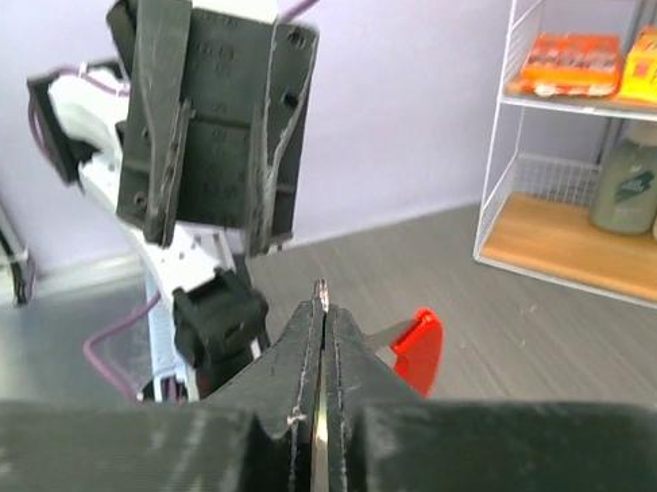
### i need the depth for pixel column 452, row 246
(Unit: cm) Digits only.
78.7

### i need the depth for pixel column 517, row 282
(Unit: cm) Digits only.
71.0

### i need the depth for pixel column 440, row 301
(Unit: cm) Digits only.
69.0

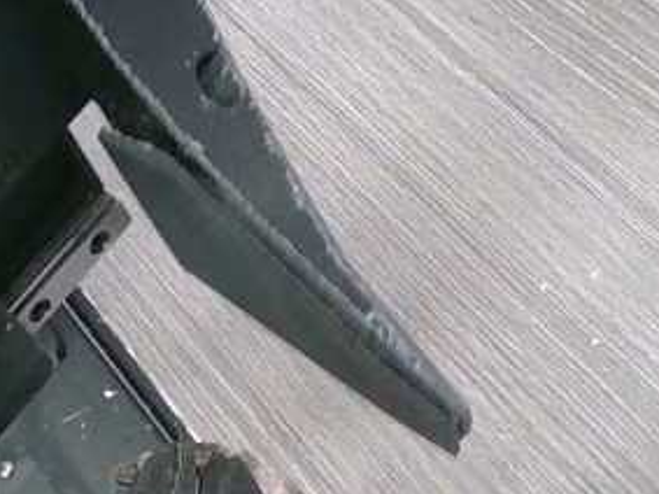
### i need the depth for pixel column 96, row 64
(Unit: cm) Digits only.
14.1

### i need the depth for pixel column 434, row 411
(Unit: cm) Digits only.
16.9

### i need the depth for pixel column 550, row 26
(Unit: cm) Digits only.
48.6

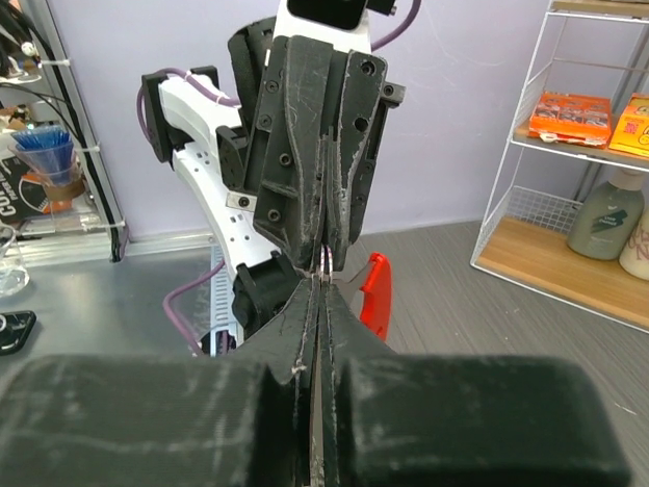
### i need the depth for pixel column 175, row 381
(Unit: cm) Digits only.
3.3

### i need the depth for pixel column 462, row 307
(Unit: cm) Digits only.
64.6

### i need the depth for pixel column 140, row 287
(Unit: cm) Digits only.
67.5

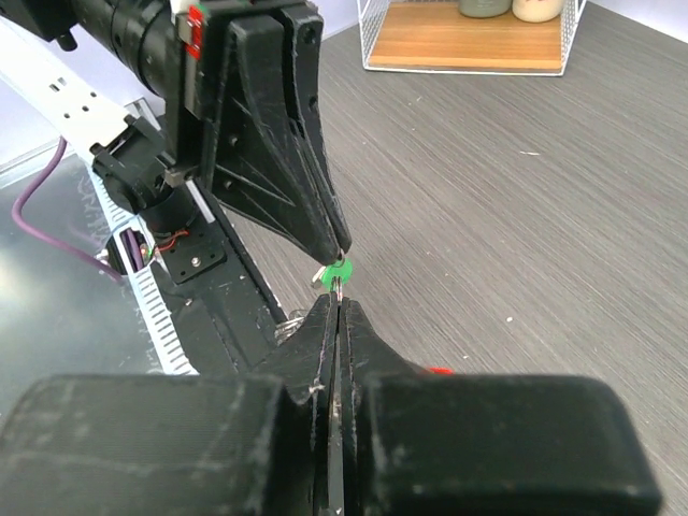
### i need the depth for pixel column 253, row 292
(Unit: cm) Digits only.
48.4

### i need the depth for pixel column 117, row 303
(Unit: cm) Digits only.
50.0

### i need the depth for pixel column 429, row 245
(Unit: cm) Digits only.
48.6

